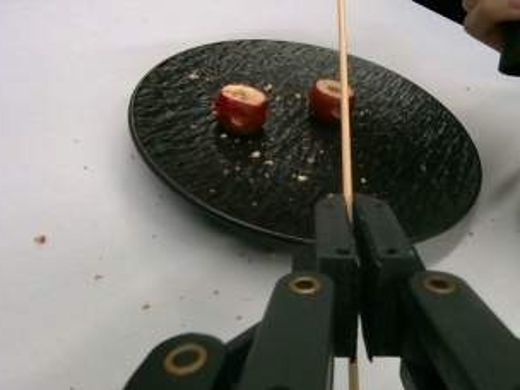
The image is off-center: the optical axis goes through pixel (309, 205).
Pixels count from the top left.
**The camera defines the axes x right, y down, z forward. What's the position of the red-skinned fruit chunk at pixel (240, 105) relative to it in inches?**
-1.5, -2.2, 8.0

